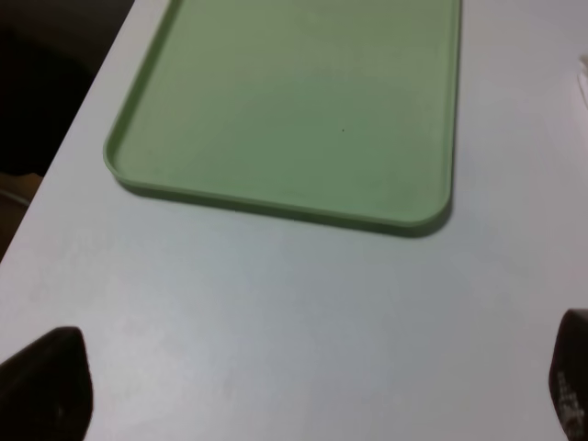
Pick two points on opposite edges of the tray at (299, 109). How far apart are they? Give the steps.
Real span ≈ 24.1 cm
Edges: (126, 100), (454, 117)
Span in the image = sqrt((454 - 126)^2 + (117 - 100)^2) = 328 px
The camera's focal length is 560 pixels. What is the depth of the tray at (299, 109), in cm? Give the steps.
Depth = focal length * real span / span in the image = 560 * 24.1 / 328 = 41.1 cm
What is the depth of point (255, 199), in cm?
37.2
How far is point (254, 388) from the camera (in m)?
0.317
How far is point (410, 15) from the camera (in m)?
0.464
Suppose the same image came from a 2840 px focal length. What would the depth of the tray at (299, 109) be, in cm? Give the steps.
Depth = focal length * real span / span in the image = 2840 * 24.1 / 328 = 208.7 cm
